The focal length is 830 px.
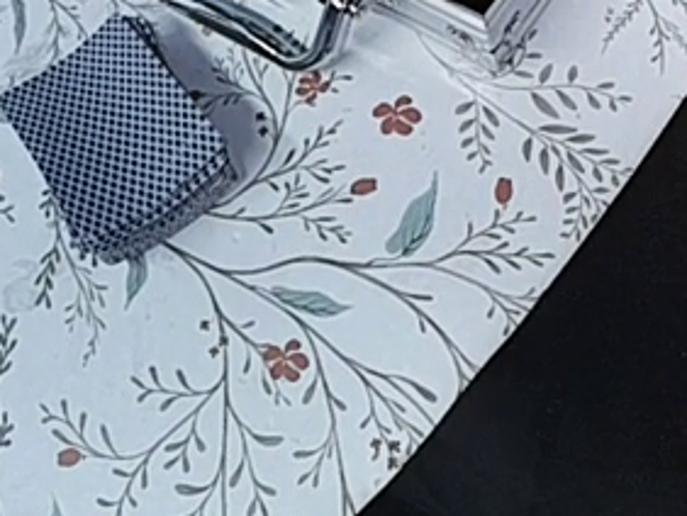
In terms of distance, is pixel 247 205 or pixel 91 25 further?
pixel 91 25

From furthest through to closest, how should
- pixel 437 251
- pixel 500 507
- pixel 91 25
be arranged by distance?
pixel 91 25, pixel 437 251, pixel 500 507

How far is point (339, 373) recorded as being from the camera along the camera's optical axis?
0.904ft

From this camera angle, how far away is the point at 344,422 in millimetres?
270

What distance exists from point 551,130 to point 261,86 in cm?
11.1

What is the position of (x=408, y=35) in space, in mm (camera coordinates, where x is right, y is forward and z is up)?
(26, 306, 83)

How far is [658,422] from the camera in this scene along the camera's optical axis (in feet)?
0.798

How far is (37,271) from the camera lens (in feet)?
1.047

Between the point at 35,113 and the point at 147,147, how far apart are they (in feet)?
0.169

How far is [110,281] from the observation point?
30.9cm

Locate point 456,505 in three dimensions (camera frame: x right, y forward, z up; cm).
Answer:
(3.7, 25.0, -7.6)

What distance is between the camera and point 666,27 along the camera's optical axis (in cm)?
28.1

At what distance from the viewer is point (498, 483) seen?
24.9 cm

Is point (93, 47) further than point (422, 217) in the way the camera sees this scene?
Yes

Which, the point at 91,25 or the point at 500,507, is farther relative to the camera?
the point at 91,25

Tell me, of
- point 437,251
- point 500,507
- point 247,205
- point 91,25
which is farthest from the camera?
point 91,25

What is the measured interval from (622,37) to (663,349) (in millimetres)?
112

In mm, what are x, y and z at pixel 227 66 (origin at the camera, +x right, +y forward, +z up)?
(-45, 323, 76)

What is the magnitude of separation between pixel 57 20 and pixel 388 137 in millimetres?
171

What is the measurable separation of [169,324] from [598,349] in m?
0.150

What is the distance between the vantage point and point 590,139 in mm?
277

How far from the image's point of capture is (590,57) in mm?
285
